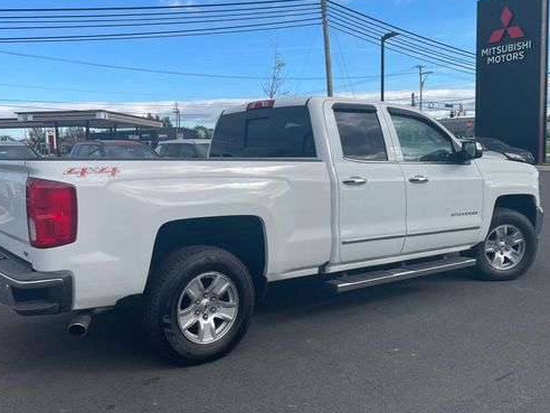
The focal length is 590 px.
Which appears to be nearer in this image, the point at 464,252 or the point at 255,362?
the point at 255,362

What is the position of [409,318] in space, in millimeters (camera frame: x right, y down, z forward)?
(1225, 1018, 5427)

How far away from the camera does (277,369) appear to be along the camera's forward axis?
13.9 ft

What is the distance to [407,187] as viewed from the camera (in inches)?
218

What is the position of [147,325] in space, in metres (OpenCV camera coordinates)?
(-0.90, 0.83, 4.13)

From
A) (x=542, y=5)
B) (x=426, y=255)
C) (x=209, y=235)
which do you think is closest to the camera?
(x=209, y=235)

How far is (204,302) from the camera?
433 cm

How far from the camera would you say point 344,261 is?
16.9 ft

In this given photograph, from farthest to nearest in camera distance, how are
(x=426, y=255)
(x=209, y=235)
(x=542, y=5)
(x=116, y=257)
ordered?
(x=542, y=5), (x=426, y=255), (x=209, y=235), (x=116, y=257)

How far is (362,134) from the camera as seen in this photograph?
5446mm

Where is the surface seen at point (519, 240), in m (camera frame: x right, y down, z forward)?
(2.78, 0.38, 6.82)

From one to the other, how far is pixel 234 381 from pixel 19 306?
150 cm

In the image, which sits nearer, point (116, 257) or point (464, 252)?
point (116, 257)

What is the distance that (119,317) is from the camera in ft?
17.8

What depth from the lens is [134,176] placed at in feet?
12.9

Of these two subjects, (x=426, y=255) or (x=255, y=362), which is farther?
(x=426, y=255)

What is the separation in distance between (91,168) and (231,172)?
3.51ft

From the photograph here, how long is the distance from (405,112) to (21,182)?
364cm

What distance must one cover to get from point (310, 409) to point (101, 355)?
1.80 meters

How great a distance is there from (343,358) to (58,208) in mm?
2312

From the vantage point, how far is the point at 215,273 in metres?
4.33

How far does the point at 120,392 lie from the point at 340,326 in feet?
6.83

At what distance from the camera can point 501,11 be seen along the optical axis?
3014 cm
